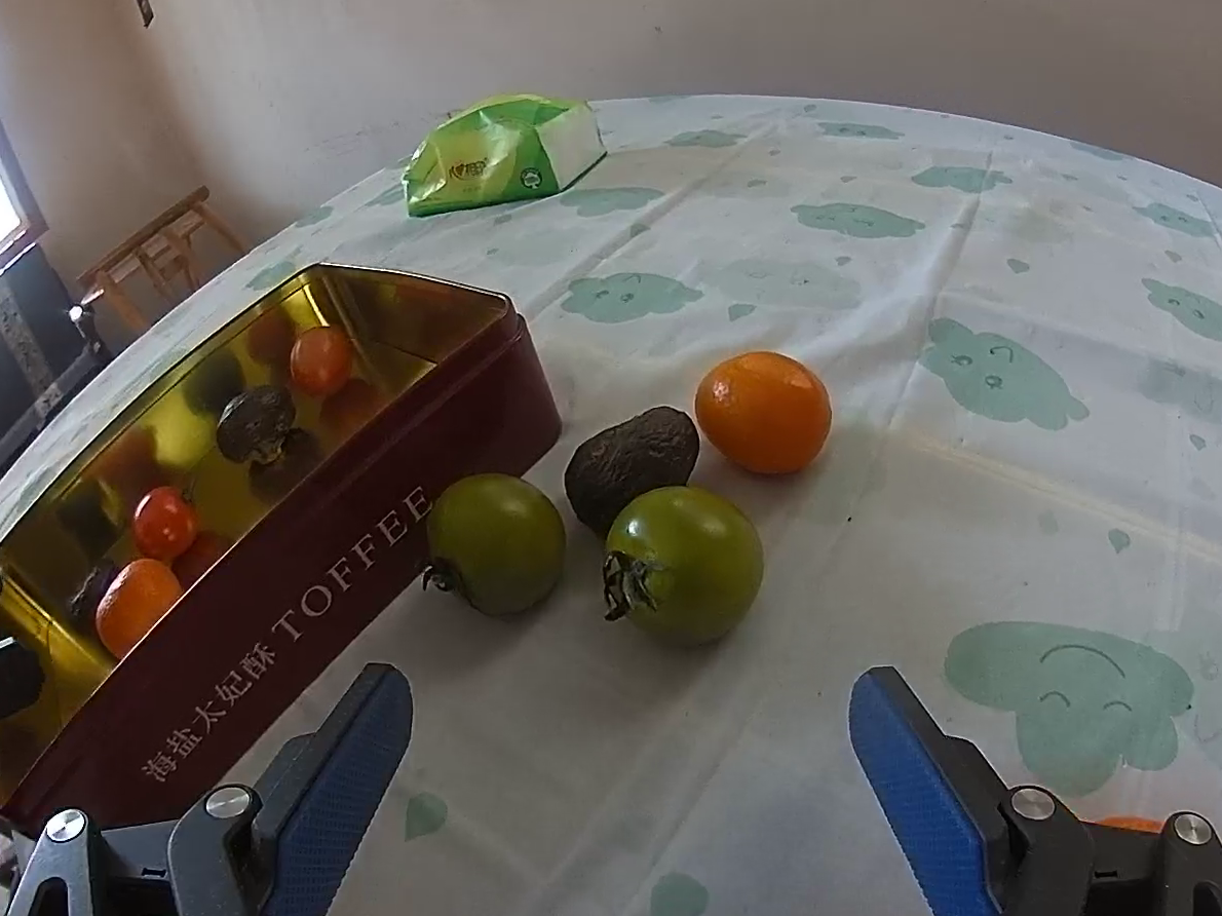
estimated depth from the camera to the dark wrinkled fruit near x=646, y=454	16.4 centimeters.
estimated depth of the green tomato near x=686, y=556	13.5 centimeters.
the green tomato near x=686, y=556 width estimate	3.6 centimeters.
